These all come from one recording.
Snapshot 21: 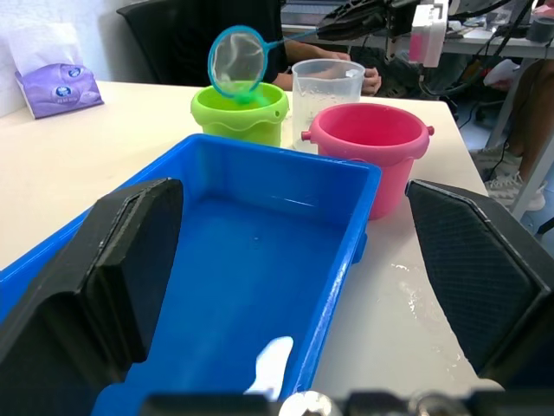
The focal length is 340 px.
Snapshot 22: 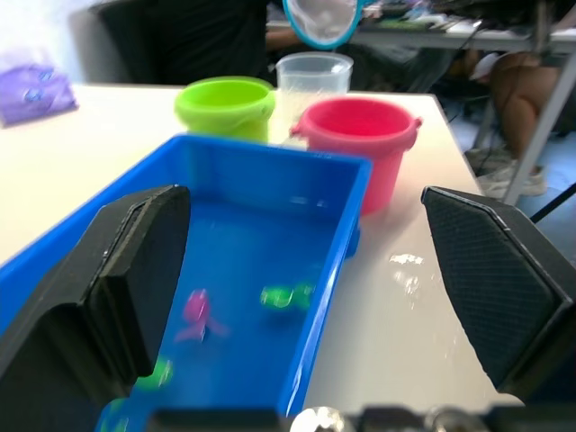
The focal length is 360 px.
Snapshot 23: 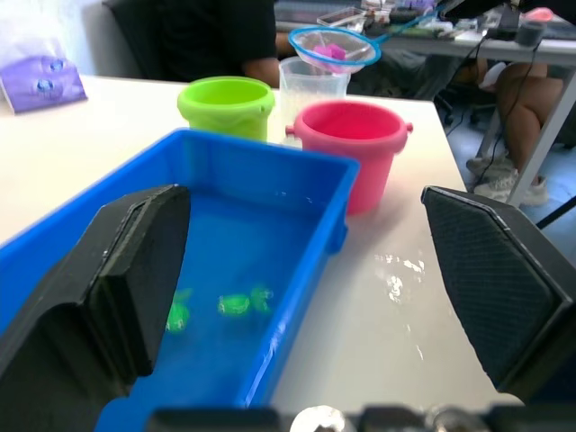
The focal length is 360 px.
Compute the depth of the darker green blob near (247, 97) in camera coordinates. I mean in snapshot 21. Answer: Approximately 15.8in.
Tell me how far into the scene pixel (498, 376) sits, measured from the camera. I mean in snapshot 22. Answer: Approximately 2.7in.
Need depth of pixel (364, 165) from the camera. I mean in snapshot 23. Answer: Approximately 12.8in.
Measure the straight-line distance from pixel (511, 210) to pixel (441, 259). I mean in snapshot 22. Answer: Approximately 0.9in.
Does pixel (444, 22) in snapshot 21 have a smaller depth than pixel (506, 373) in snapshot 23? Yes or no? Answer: No.
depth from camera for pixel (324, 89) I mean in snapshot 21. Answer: Approximately 15.4in.
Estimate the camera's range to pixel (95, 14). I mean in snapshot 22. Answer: Approximately 31.2in.
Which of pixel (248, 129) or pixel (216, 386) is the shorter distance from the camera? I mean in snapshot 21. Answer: Pixel (216, 386).
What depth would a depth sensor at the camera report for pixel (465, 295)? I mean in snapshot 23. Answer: Approximately 3.1in.
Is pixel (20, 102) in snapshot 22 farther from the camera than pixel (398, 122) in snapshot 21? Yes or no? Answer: Yes.
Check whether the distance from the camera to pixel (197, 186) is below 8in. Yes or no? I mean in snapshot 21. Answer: No.
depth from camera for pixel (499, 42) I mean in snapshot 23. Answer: Approximately 38.1in.
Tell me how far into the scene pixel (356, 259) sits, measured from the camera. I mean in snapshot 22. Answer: Approximately 11.9in.
